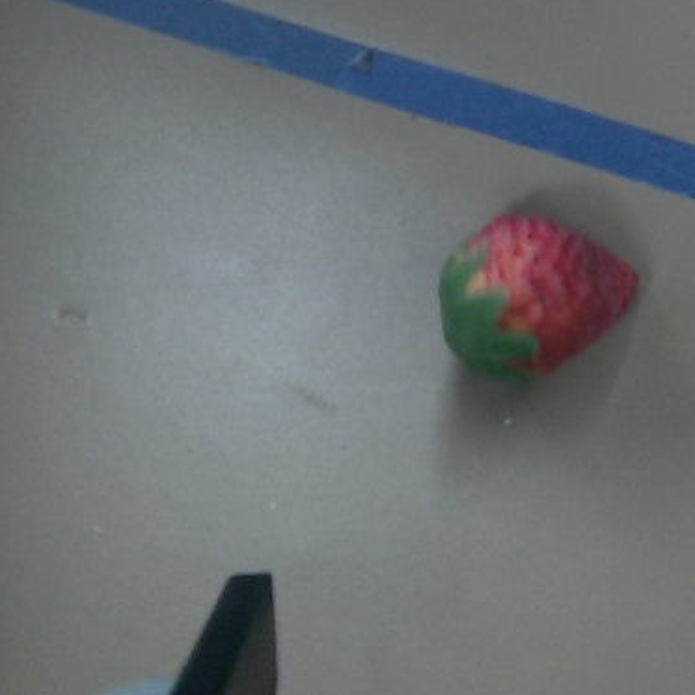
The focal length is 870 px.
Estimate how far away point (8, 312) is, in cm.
20.0
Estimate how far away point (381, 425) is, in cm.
19.0
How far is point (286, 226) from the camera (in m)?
0.183
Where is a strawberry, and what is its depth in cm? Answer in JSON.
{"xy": [531, 289], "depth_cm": 15.3}
